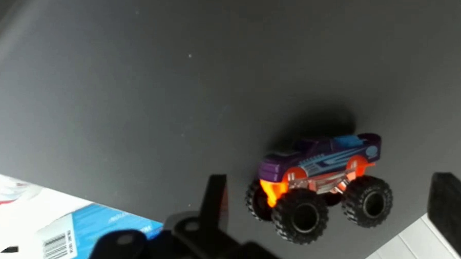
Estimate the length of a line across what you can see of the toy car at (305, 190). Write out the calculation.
Actual size ≈ 7.1 cm
Edges: (246, 203), (374, 177)
Apparent size = √((374 - 246)² + (203 - 177)²) = 131 px
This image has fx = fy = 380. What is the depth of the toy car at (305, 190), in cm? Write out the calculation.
Depth = focal length · actual size / apparent size = 380 · 7.1 / 131 = 20.6 cm
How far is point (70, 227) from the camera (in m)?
0.45
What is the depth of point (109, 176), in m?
0.18
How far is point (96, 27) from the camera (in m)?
0.14
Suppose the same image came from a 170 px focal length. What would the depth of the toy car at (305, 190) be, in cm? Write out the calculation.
Depth = focal length · actual size / apparent size = 170 · 7.1 / 131 = 9.2 cm
